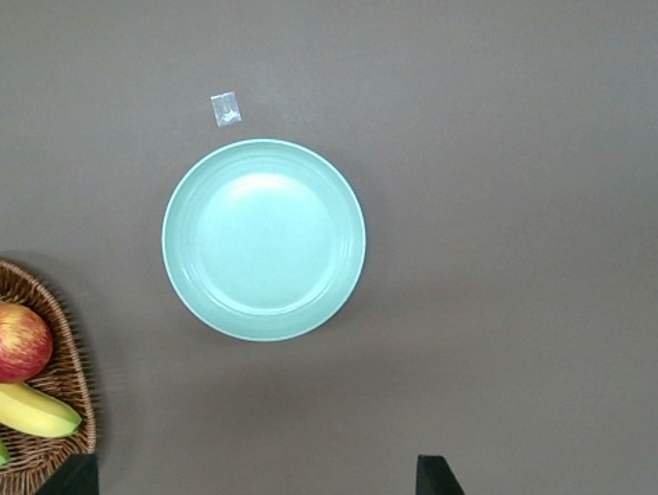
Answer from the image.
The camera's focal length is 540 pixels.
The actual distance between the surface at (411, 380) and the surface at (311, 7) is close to 39.0 cm.
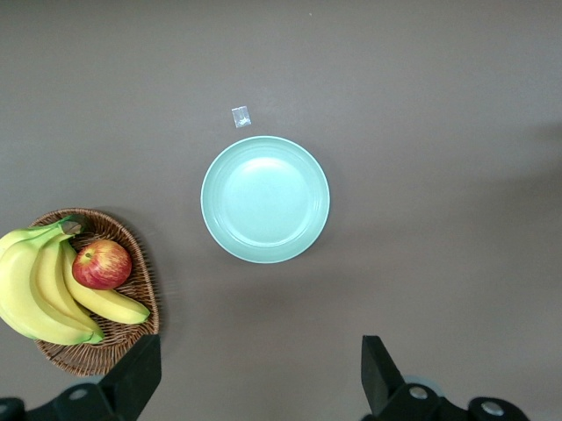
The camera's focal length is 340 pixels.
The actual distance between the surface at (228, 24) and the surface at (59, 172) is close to 35.4 cm.
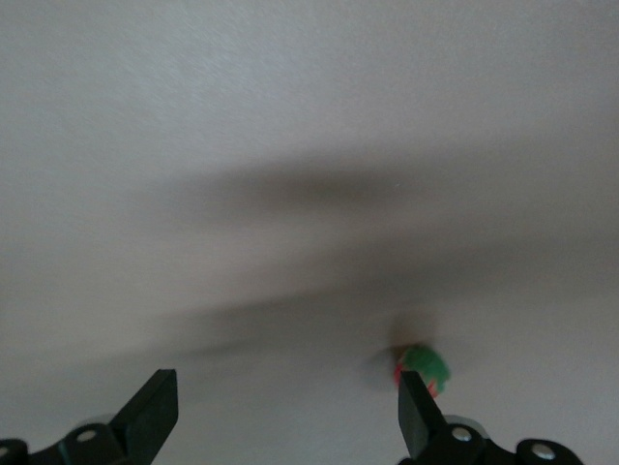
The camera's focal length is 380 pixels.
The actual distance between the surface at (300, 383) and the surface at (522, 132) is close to 19.2 cm.
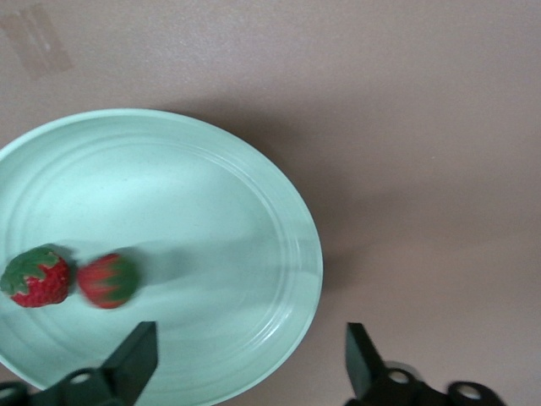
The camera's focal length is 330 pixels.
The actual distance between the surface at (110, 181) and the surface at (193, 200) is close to 4.7 cm.
